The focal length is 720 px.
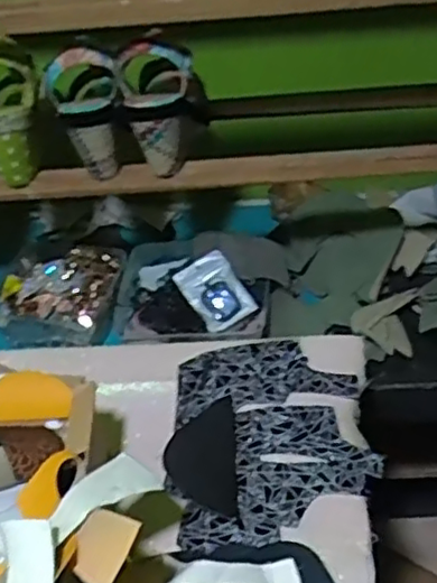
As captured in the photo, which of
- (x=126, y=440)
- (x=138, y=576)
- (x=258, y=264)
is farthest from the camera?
(x=258, y=264)

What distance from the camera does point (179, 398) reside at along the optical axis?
2.376ft

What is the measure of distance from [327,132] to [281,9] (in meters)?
0.30

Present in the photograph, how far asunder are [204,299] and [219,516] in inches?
13.86

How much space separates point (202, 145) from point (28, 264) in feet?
1.08

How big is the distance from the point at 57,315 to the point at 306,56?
516 millimetres

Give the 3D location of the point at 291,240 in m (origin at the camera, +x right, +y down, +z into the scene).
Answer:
(0.105, -0.072, 1.021)

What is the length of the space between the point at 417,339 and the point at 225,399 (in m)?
0.33

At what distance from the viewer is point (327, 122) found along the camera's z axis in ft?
3.11

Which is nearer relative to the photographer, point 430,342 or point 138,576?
point 138,576

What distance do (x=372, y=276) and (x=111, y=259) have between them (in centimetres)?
37.3

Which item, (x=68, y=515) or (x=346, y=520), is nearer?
(x=68, y=515)

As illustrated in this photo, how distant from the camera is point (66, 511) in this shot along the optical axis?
0.52 m

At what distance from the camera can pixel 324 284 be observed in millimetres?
1041

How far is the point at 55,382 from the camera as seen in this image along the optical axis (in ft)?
2.05

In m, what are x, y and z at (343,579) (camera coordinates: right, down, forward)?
(0.104, 0.240, 0.580)

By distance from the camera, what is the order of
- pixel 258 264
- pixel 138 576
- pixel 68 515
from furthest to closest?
1. pixel 258 264
2. pixel 138 576
3. pixel 68 515

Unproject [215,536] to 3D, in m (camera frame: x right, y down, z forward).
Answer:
(-0.003, 0.215, 0.619)

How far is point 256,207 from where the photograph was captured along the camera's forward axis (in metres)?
1.18

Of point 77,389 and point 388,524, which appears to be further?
point 388,524

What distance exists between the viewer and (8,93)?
0.95 metres

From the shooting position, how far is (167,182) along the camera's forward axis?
0.82 meters

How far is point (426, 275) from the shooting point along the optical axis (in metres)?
0.99
